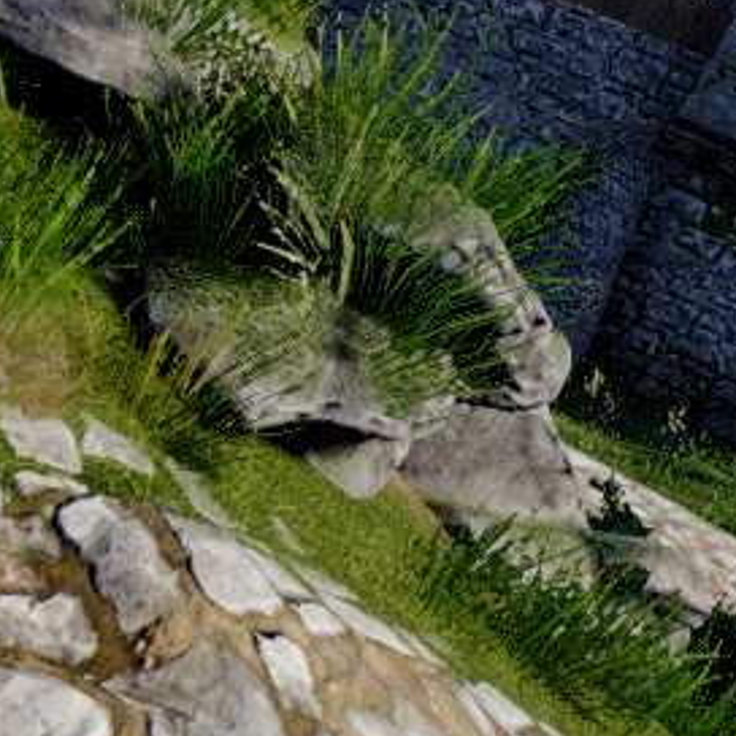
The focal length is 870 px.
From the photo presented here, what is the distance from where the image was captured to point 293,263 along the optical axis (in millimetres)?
3869

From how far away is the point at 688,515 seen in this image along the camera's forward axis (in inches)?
517

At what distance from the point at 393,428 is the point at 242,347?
773mm

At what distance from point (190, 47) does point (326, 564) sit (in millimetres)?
2418

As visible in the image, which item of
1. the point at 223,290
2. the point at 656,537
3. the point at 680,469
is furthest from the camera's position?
the point at 680,469

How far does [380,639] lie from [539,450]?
316 centimetres

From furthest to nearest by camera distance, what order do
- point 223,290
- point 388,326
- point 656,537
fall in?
point 656,537 → point 388,326 → point 223,290

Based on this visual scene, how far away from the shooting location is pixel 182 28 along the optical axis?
408 centimetres

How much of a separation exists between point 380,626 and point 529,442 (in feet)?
9.60

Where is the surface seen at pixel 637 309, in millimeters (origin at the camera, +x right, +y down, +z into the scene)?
(6201, -1593, 22634)

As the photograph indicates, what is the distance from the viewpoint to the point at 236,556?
7.80 feet

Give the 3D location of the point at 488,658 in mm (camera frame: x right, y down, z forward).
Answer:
(400, 1060, 3603)

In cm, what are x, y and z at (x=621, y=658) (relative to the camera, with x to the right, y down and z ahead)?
(93, 110, 386)

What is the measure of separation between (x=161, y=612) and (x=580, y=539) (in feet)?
14.0

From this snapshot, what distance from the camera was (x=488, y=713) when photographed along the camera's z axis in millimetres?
2850

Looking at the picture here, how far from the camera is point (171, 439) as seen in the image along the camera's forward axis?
3.07 metres

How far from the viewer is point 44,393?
8.82 ft

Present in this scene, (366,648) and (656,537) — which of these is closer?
(366,648)

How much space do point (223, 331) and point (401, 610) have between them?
1.21 metres

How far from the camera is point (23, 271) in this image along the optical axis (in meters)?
2.77

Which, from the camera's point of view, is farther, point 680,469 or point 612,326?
point 612,326

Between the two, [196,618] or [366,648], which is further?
[366,648]

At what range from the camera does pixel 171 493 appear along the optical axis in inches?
107
